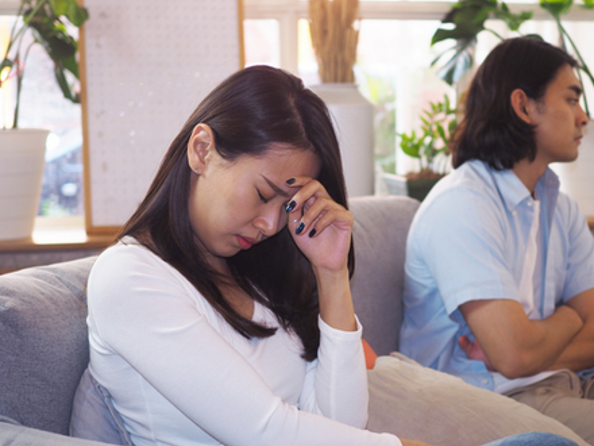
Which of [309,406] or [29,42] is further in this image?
[29,42]

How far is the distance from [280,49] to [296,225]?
2046 millimetres

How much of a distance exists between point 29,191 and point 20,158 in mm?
119

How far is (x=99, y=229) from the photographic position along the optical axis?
2626mm

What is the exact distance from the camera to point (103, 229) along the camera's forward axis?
263 cm

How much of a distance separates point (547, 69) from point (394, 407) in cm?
104

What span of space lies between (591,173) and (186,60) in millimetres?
1613

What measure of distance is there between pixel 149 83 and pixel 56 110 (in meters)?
0.55

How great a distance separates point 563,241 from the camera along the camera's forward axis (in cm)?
195

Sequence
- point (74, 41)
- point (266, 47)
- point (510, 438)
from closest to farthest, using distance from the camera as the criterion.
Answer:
point (510, 438) → point (74, 41) → point (266, 47)

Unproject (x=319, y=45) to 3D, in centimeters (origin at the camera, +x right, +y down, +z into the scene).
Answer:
(8, -65, 268)

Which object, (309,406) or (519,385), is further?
(519,385)

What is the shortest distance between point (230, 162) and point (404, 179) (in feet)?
5.70

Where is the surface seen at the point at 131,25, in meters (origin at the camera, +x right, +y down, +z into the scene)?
(-0.57, -0.69, 2.60)

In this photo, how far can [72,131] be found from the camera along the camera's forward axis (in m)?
2.98

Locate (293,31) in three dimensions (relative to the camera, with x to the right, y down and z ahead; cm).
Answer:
(-1, -79, 304)

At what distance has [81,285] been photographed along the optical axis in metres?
1.23

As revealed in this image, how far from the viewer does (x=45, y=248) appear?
2.43 metres

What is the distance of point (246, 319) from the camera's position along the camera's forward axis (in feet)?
3.69

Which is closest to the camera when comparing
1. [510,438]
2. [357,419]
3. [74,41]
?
[510,438]

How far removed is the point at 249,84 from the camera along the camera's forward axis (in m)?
1.12

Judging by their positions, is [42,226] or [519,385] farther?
[42,226]

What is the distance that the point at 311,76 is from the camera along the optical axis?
10.0ft
